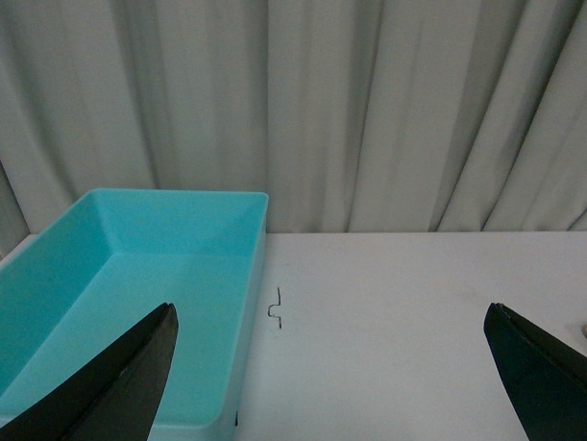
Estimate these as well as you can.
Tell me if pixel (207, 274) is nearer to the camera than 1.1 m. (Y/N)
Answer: Y
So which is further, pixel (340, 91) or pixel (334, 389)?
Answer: pixel (340, 91)
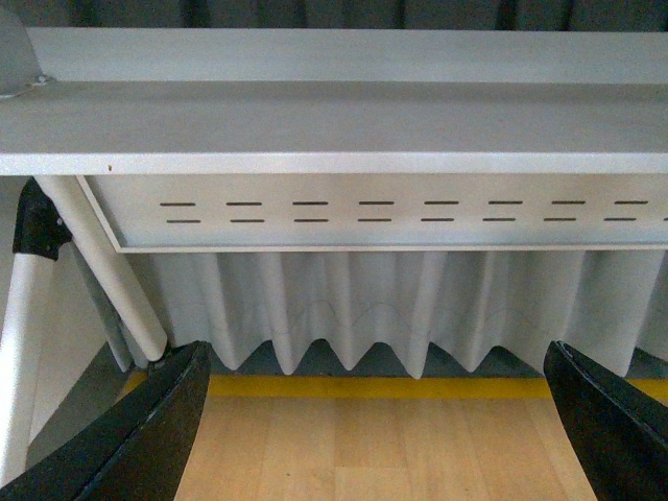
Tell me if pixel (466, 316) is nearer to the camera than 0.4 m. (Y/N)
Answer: N
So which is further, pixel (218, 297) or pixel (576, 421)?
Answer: pixel (218, 297)
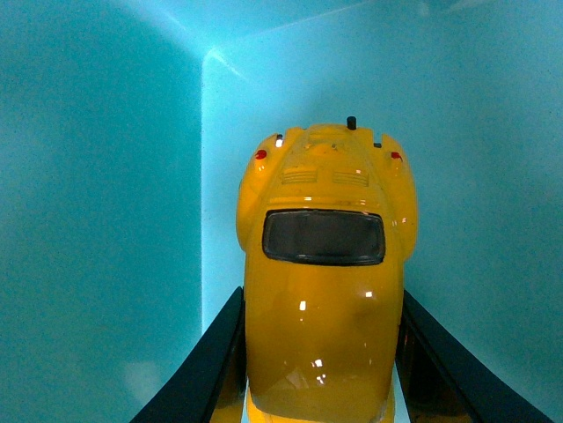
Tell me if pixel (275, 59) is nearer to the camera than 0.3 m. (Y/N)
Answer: Y
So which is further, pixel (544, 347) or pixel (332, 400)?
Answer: pixel (544, 347)
